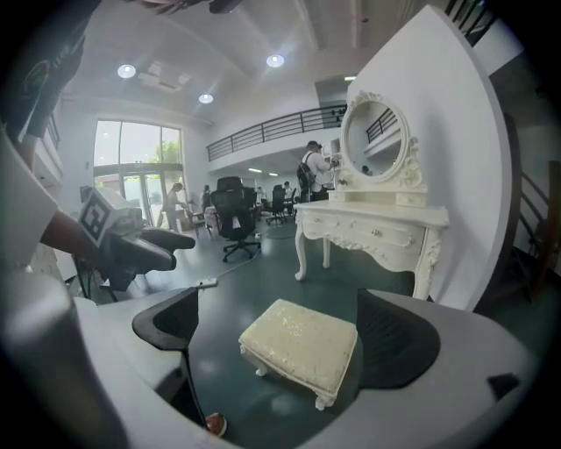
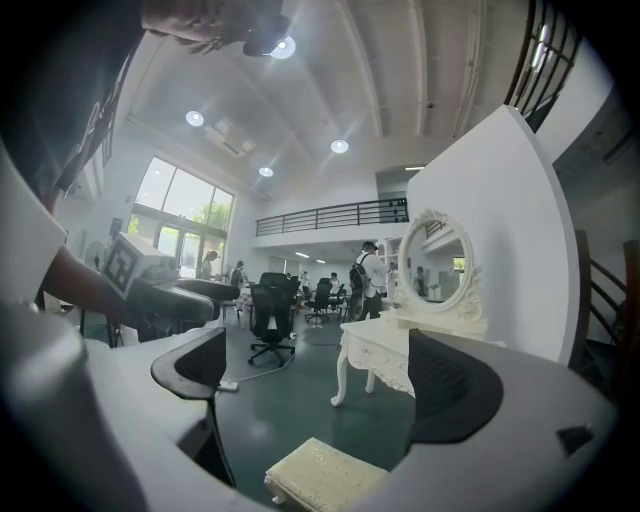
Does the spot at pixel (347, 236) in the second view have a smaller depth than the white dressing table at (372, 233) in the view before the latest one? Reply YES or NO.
NO
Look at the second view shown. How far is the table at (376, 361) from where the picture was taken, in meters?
0.74 meters
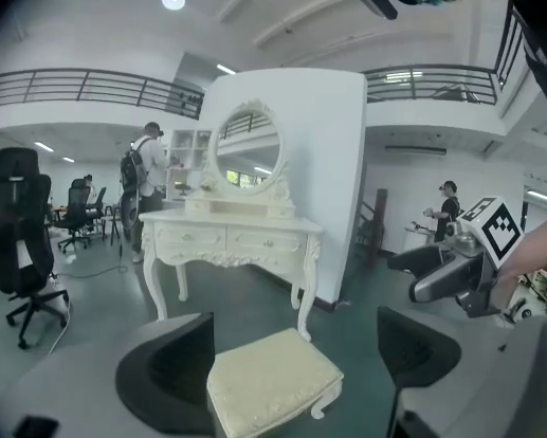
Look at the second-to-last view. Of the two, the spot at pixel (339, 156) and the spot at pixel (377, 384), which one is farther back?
the spot at pixel (339, 156)
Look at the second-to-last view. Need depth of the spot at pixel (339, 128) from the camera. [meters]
3.76 meters
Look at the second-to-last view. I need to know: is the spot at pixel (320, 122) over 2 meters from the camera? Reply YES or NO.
YES
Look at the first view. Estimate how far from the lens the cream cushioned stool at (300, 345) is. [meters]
0.32 meters
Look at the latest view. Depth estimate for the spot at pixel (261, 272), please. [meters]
1.77 meters
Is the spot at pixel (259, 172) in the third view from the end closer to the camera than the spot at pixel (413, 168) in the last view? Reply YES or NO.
NO
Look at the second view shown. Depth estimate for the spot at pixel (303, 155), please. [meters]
4.61 meters
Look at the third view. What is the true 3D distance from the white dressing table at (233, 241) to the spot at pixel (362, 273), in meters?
2.00 meters
